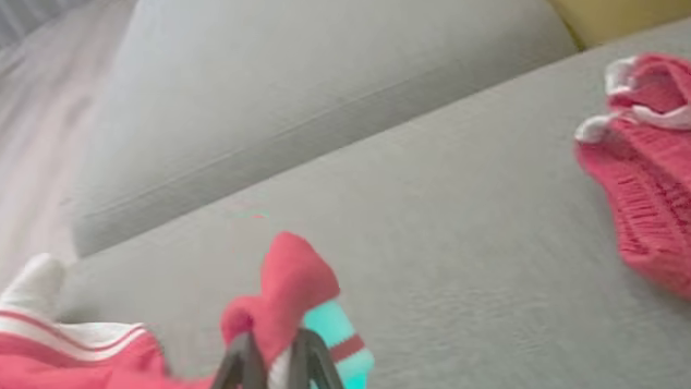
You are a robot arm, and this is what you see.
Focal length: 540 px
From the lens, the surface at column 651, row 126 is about 24.9 centimeters away.
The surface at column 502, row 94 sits 40.6 centimeters from the camera.
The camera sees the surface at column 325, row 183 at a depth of 37.5 centimeters.
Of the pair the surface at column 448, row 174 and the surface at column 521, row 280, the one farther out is the surface at column 448, row 174.
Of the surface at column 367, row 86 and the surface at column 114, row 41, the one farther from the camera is the surface at column 114, row 41.
